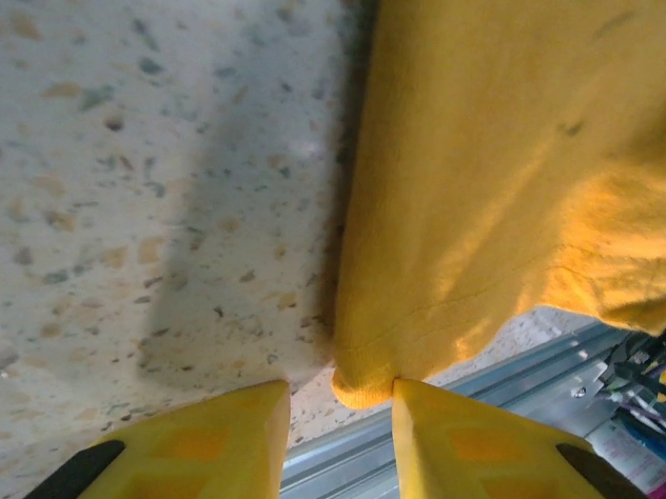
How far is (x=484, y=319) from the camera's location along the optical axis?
0.344 feet

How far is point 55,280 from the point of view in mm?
49

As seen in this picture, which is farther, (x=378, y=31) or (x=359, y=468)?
(x=359, y=468)

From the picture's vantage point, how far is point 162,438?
65 mm

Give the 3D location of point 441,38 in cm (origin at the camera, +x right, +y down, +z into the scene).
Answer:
(1.3, -2.6, 5.0)

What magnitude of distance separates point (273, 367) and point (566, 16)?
0.080 m

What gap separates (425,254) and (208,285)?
4.0cm

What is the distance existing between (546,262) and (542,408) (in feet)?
0.701

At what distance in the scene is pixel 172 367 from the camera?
6.9 centimetres

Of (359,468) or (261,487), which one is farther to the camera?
(359,468)

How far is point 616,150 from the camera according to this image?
0.302ft

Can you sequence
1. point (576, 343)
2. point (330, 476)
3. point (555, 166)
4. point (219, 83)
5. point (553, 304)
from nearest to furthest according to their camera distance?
point (219, 83) < point (555, 166) < point (553, 304) < point (330, 476) < point (576, 343)

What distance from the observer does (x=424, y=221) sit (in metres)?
0.072

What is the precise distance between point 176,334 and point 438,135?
5.1cm

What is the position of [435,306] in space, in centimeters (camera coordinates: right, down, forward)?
(2.3, 1.3, 9.2)

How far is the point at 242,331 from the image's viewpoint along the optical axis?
72 mm

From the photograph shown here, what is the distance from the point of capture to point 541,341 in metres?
0.176
